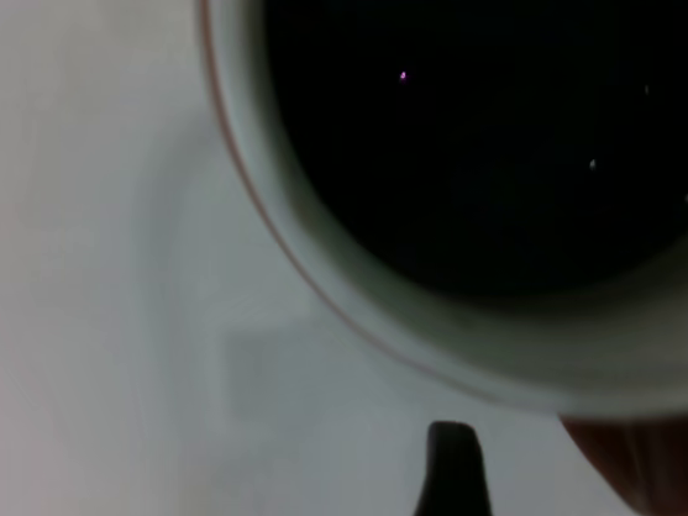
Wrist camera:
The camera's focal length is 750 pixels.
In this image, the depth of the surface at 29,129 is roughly 16.2 cm.
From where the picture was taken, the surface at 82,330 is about 17.7 cm away.
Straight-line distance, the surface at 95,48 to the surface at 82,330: 6.4 cm.
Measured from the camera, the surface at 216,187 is 16.9 cm away.
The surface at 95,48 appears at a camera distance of 15.9 cm.
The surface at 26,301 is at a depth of 17.3 cm.
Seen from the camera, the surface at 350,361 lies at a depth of 18.5 cm.
